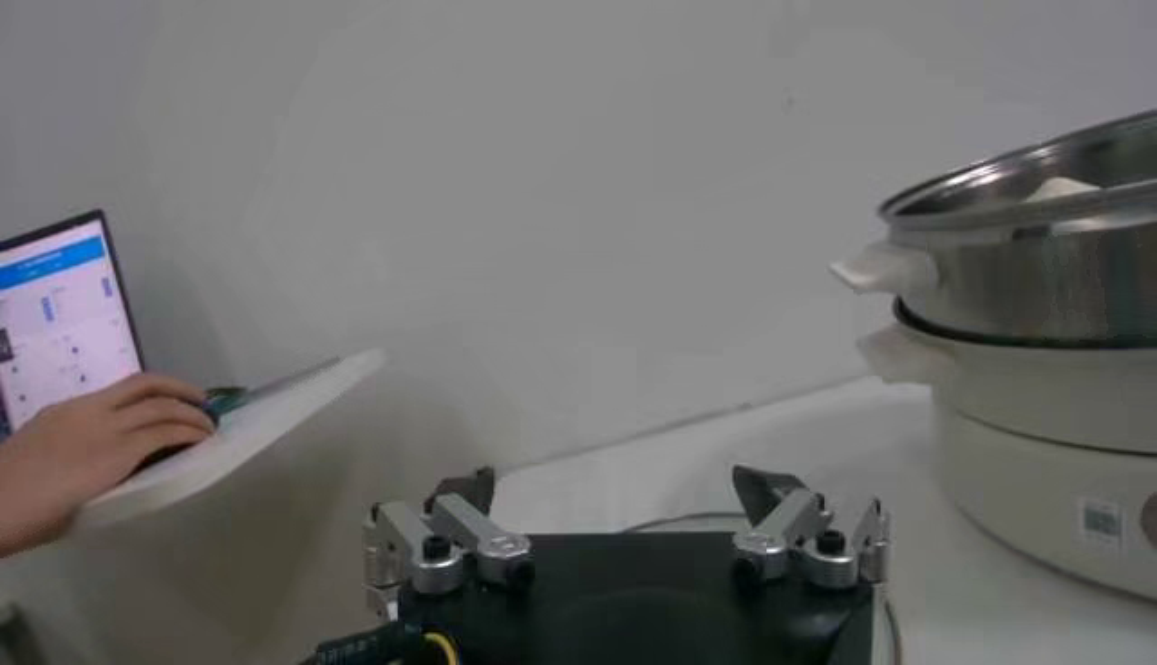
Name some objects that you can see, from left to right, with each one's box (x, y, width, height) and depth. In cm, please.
1. laptop: [0, 210, 143, 229], 70.0 cm
2. white electric steamer pot: [832, 112, 325, 486], 28.9 cm

